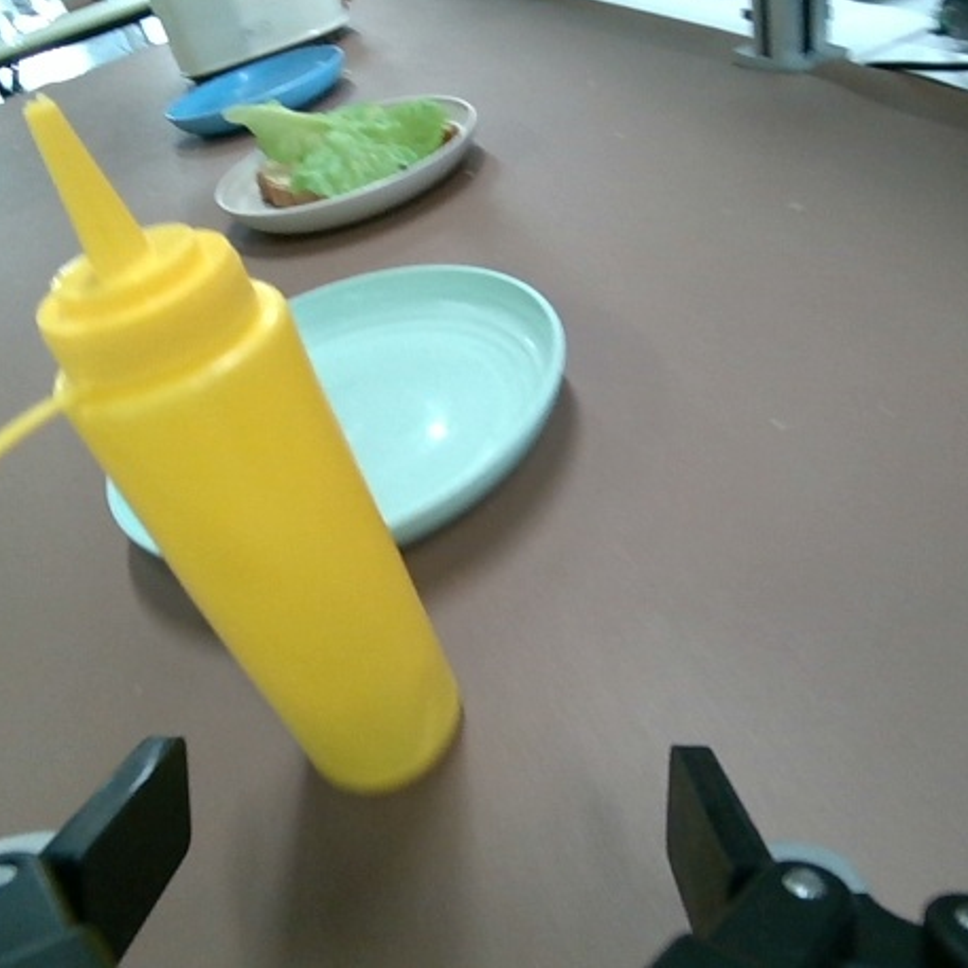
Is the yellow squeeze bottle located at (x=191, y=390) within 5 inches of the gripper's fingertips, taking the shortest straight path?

Yes

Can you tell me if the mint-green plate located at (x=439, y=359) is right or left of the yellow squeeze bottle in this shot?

Right

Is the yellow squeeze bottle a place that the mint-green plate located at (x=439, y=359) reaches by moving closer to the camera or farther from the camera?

Closer

